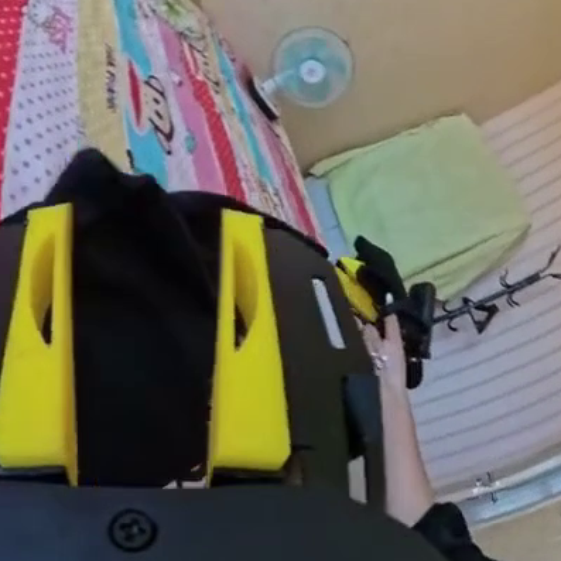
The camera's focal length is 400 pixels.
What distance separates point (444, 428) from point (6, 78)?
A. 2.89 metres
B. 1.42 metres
A
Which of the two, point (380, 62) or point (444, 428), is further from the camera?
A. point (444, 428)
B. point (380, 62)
A
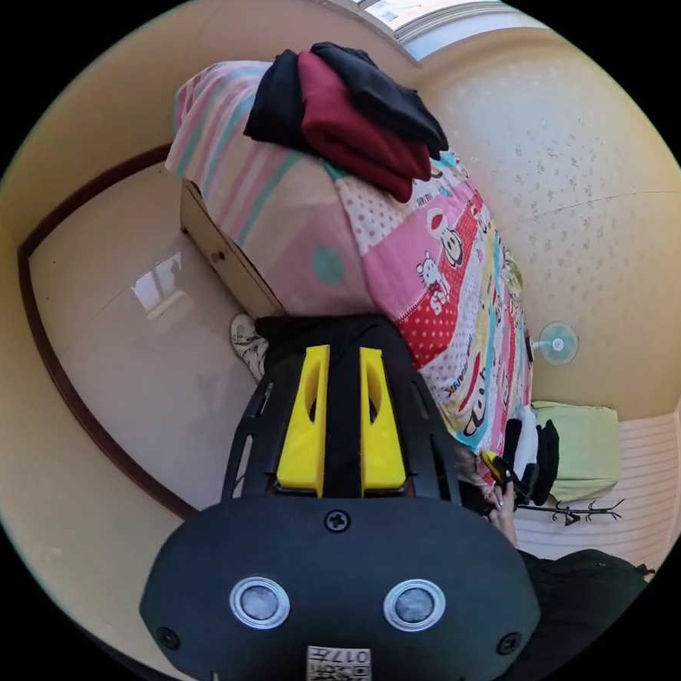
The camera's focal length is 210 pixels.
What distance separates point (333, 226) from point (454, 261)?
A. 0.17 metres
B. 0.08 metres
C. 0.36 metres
C
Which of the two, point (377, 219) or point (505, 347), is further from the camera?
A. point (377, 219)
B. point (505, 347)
B
